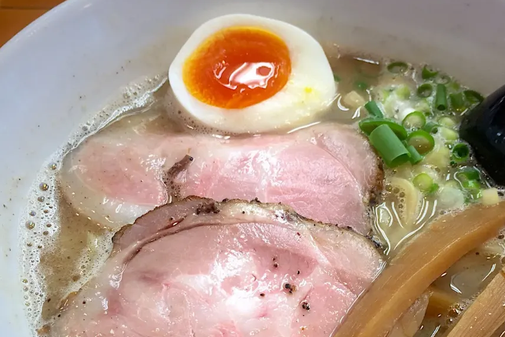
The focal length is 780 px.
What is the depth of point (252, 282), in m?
0.221
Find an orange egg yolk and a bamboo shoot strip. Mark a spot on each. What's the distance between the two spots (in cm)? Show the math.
Orange egg yolk: pixel (237, 68), depth ≈ 26.5 cm
Bamboo shoot strip: pixel (370, 334), depth ≈ 20.5 cm
Difference across the image ≈ 9.3 cm
Depth difference = 26.5 - 20.5 = 6.0 cm
Distance = √(difference across the image² + depth difference²) = √(9.3² + 6.0²) = 11.1 cm
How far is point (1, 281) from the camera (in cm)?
22.4
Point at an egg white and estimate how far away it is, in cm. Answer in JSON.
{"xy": [276, 108], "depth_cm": 26.1}
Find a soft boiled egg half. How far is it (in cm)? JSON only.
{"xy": [251, 75], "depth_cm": 26.5}
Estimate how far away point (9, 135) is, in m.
0.236
